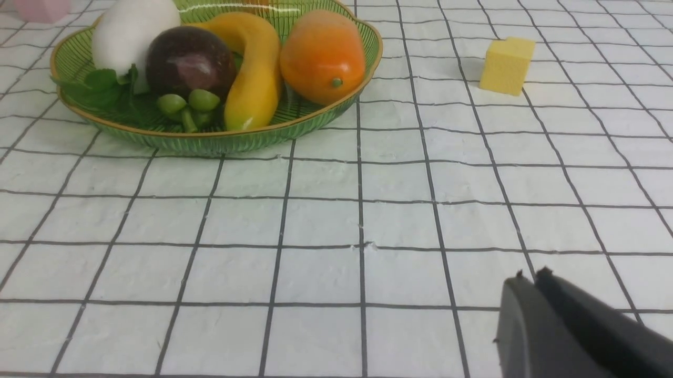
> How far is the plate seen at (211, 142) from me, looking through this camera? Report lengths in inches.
12.2 in
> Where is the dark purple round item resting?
It is in the green basket, next to the curved yellow item.
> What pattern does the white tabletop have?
A grid of dark lines
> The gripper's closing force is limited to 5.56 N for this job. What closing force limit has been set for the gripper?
5.56 N
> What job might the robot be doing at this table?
Probably picking up or sorting objects
